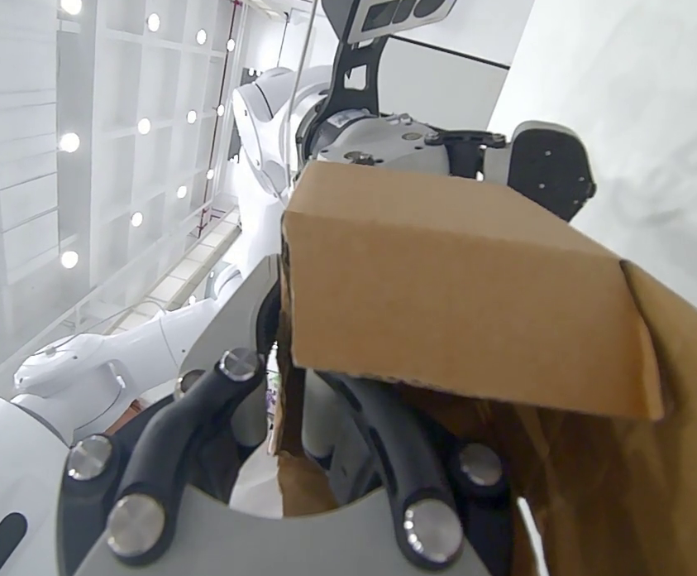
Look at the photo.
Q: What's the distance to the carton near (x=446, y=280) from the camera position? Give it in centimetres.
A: It's roughly 9 centimeters from the lens.
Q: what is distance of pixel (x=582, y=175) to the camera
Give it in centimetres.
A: Roughly 19 centimeters.
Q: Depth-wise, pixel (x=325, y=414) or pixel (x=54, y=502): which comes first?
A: Pixel (x=325, y=414) is in front.
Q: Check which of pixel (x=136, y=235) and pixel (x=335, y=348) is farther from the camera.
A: Pixel (x=136, y=235) is farther.
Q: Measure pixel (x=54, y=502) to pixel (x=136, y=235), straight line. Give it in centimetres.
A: approx 625 centimeters
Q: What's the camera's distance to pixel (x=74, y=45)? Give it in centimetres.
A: 363 centimeters.
